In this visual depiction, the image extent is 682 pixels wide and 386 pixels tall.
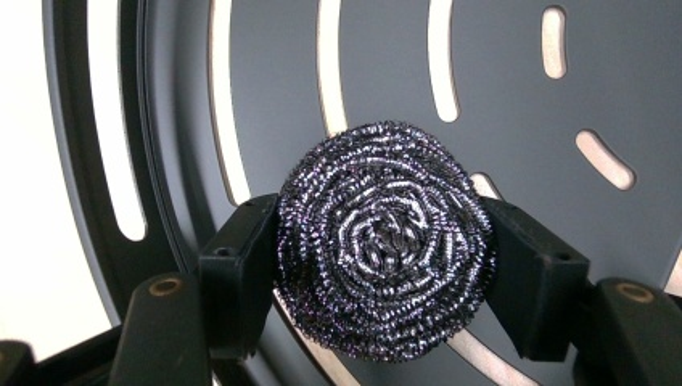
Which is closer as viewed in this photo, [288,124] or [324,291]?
[324,291]

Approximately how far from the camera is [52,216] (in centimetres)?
13.4

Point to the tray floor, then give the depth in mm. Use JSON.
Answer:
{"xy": [497, 73], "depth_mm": 126}

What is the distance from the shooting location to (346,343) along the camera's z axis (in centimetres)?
7.5

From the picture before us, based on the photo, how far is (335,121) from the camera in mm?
129

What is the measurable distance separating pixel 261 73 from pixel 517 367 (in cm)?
14.2

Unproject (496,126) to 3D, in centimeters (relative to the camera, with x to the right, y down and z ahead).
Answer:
(5.6, -2.4, 12.6)

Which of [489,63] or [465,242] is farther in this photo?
[489,63]

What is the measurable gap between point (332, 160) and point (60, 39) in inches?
3.23

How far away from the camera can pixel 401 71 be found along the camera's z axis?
0.420 ft

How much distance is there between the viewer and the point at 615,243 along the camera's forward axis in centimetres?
12.4

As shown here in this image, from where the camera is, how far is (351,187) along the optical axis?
0.075 m

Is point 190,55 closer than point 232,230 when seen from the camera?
No

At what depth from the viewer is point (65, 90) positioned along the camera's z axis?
0.305 ft

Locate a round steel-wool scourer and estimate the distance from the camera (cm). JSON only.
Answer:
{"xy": [386, 209], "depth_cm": 7.3}

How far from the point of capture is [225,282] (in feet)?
0.210

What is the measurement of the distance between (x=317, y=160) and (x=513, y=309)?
0.053 m

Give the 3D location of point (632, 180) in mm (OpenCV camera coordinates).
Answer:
(104, -4, 124)

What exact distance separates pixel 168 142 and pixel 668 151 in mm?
179
